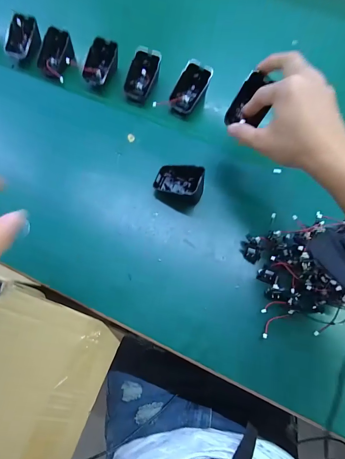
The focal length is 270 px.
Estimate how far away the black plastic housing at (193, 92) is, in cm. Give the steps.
Endpoints: (202, 65), (176, 114)
True size ~ 8.7 cm
Size in pixels = sqrt((202 - 176)**2 + (114 - 65)**2) = 55 px
Depth = focal length * true size / size in pixels = 270 * 8.7 / 55 = 42.7 cm
